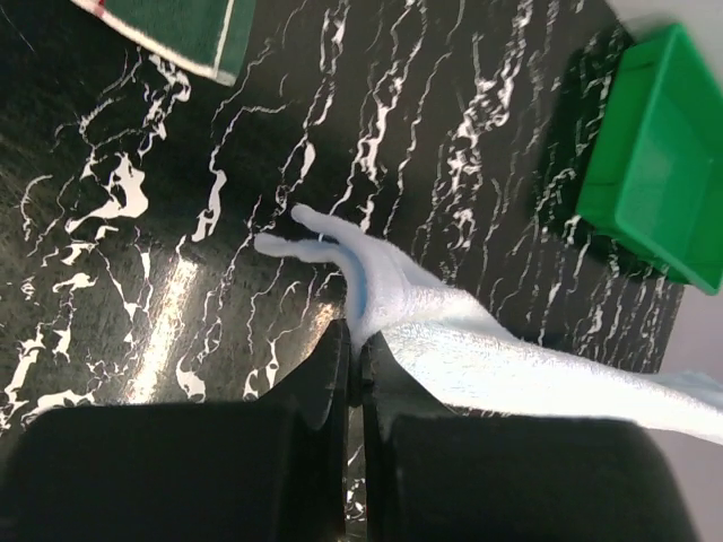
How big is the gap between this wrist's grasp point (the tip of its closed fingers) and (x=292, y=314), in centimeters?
21.4

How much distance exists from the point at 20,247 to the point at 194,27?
0.170 metres

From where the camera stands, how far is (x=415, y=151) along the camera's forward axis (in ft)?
1.303

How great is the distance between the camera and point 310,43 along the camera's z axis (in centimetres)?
32.7

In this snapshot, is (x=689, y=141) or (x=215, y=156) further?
(x=689, y=141)

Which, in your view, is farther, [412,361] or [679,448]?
[679,448]

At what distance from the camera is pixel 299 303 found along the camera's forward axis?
35.8 cm

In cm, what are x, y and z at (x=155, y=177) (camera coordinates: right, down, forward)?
(-13.5, -6.3, 28.5)

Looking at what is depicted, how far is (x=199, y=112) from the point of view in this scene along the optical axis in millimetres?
293

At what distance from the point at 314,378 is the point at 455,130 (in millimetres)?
379

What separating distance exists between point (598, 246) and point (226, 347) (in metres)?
0.505

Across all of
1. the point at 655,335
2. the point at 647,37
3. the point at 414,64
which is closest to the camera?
the point at 414,64

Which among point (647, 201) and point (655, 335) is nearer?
point (647, 201)

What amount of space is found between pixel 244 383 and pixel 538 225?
1.219ft

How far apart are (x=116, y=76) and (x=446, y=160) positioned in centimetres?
27.7

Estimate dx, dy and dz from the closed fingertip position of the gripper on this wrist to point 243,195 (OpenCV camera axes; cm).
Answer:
(-8.5, -7.7, 16.9)

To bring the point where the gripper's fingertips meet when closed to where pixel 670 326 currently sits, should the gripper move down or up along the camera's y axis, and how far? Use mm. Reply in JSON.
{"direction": "down", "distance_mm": 72}

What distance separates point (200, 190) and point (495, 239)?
1.014 feet

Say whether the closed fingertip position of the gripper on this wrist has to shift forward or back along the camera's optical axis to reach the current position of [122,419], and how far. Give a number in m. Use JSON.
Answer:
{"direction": "back", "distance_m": 0.116}

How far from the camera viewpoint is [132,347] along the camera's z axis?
0.965 ft

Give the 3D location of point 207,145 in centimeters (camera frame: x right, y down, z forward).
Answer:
(-10.6, -8.9, 29.9)

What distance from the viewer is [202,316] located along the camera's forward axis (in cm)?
31.7

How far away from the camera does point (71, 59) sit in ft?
0.823

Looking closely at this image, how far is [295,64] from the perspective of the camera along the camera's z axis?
324 millimetres

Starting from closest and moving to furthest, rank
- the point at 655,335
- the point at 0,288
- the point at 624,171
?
the point at 0,288, the point at 624,171, the point at 655,335

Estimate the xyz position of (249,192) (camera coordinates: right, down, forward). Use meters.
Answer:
(-0.083, -0.060, 0.320)

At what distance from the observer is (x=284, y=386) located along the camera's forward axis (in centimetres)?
8.6
